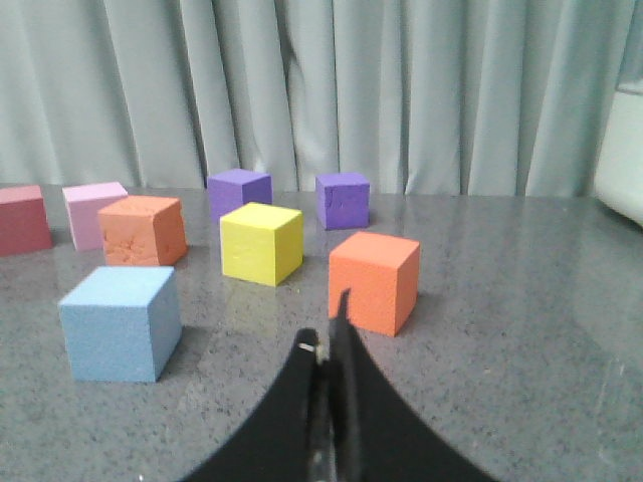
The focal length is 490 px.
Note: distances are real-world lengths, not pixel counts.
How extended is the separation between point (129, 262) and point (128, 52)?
14.78 inches

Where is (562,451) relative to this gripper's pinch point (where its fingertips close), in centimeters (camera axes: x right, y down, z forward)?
(13.7, 9.5, 16.9)

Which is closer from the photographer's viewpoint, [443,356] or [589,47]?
[443,356]

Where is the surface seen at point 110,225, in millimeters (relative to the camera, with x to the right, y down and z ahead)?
(-208, -4, 496)

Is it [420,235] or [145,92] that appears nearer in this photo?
[420,235]

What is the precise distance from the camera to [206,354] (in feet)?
1.227

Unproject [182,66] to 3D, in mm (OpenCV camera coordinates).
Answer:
(-207, -248, 757)

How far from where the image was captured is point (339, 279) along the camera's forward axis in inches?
15.95

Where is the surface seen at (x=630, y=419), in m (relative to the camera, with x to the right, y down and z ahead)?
(0.194, 0.118, 0.310)

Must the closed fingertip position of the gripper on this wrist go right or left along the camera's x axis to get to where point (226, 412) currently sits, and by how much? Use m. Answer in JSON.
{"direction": "left", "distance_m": 0.061}

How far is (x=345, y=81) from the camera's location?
2.405 feet

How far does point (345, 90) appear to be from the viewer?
738 millimetres

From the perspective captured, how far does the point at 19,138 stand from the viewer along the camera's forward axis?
0.821 meters

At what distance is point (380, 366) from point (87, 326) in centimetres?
20.3

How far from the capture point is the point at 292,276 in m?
0.501

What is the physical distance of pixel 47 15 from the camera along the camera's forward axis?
2.408 ft

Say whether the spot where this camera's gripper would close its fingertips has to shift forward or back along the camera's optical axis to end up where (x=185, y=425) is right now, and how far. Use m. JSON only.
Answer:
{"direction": "forward", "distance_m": 0.189}

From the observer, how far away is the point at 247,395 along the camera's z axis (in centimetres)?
33.2

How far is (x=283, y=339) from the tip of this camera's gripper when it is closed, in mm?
284

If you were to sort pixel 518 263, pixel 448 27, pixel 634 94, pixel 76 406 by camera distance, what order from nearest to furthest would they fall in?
pixel 76 406 < pixel 518 263 < pixel 634 94 < pixel 448 27

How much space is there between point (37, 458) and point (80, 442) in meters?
0.023

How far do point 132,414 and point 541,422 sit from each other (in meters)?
0.255

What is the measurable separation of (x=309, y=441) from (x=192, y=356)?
12.72 inches

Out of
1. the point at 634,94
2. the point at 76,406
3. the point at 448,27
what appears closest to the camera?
the point at 76,406

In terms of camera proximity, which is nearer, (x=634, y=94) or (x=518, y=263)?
(x=518, y=263)

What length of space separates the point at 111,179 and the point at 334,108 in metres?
0.387

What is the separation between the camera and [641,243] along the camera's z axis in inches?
23.41
